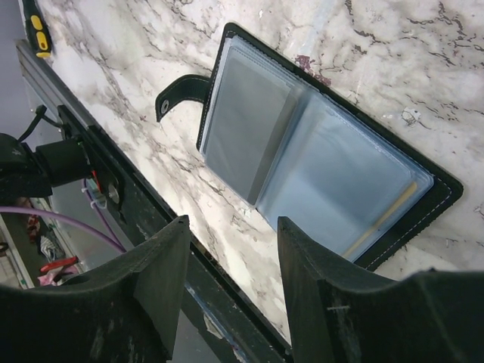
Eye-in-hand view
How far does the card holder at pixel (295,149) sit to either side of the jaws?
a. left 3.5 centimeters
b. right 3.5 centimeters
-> b
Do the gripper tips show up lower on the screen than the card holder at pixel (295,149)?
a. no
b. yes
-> b
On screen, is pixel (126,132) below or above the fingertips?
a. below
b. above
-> b
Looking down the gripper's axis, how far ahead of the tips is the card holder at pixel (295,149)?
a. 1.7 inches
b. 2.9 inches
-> a
